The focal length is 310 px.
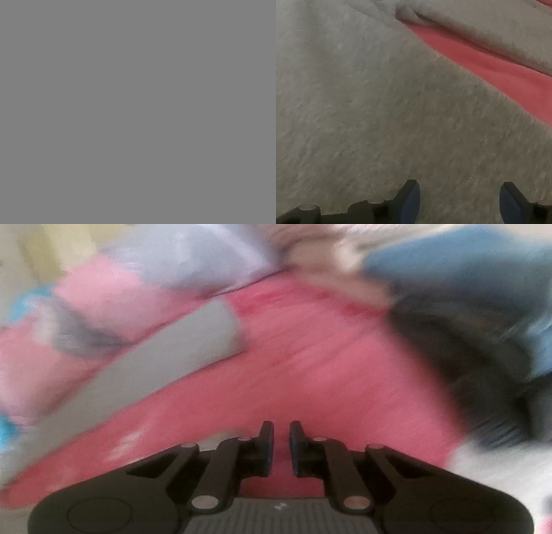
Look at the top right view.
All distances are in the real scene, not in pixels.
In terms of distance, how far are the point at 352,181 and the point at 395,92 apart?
0.07m

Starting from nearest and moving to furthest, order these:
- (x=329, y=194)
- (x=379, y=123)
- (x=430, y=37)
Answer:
1. (x=329, y=194)
2. (x=379, y=123)
3. (x=430, y=37)

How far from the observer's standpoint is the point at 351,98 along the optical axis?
188 millimetres

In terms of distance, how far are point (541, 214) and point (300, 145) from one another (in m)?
0.12

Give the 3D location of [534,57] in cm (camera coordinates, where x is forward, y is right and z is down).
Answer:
(30.3, 12.4, -5.7)

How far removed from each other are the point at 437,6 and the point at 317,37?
0.458 ft

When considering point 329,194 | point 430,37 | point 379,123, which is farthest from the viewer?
point 430,37

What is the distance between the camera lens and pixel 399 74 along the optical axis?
204mm

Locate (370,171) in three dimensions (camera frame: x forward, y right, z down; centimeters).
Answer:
(15.5, -2.2, 3.0)

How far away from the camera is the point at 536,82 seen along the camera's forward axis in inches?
11.04

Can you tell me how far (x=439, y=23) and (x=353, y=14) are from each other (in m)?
0.09

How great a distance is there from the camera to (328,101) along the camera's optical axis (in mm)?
182

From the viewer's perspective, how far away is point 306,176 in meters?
0.14

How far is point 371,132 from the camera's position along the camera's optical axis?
17.3 cm

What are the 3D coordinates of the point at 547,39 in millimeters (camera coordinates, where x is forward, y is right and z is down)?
(352, 163, -91)

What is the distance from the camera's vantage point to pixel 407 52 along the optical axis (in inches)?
8.53

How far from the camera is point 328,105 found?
0.591 feet

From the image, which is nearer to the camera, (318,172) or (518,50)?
(318,172)

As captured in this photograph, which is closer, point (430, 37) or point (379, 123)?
point (379, 123)

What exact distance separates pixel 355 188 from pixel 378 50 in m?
0.11

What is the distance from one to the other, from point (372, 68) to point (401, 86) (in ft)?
0.08

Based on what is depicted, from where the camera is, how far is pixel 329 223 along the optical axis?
0.297 feet

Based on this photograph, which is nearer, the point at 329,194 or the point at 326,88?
the point at 329,194
